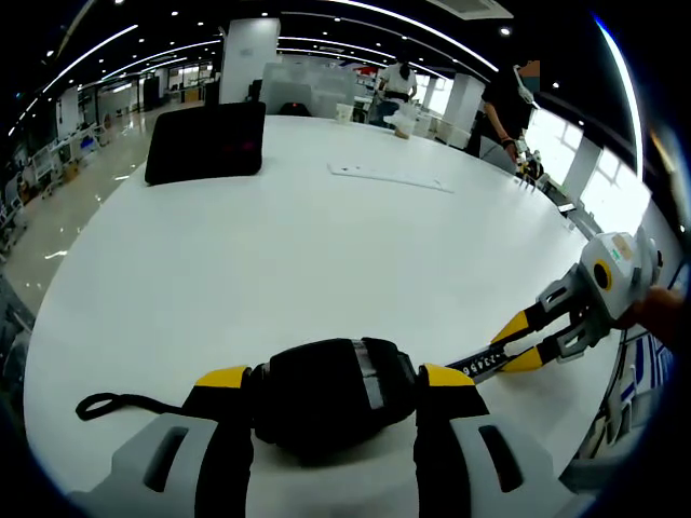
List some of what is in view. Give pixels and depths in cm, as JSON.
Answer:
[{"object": "tabletop", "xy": [324, 249], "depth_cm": 25.7}, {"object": "black tape measure", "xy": [334, 403], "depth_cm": 7.3}]

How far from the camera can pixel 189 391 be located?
12.3cm

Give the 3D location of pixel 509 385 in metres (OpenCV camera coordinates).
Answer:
(0.178, 0.129, 0.164)

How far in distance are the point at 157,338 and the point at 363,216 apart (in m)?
0.293

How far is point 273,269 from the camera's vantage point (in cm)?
22.4

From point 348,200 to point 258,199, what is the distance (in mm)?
136

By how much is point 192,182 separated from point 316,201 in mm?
230

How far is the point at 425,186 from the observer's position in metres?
0.464

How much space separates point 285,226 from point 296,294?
104 millimetres

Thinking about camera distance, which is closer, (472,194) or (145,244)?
(145,244)

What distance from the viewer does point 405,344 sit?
0.621ft

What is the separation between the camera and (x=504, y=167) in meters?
1.125

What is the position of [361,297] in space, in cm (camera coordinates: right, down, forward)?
(2.0, 3.3, 21.9)

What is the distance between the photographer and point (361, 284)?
231 millimetres

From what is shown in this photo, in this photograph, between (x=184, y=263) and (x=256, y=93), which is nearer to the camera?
(x=184, y=263)

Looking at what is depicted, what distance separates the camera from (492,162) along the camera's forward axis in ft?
3.634

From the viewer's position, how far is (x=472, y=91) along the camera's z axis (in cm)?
378.7

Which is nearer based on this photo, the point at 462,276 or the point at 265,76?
the point at 462,276
